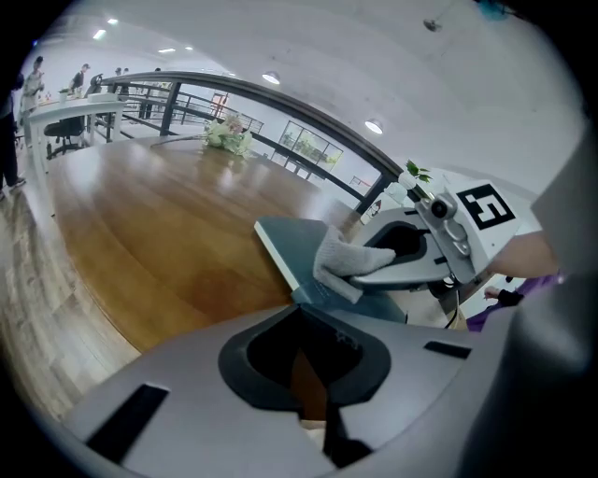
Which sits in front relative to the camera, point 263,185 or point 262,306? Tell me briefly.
Closer: point 262,306
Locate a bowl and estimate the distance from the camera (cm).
I'd need a view that shows the bowl, and this one doesn't.
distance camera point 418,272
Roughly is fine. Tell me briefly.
Approximately 10cm.
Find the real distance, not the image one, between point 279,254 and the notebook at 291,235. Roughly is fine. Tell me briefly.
Just about 4cm.
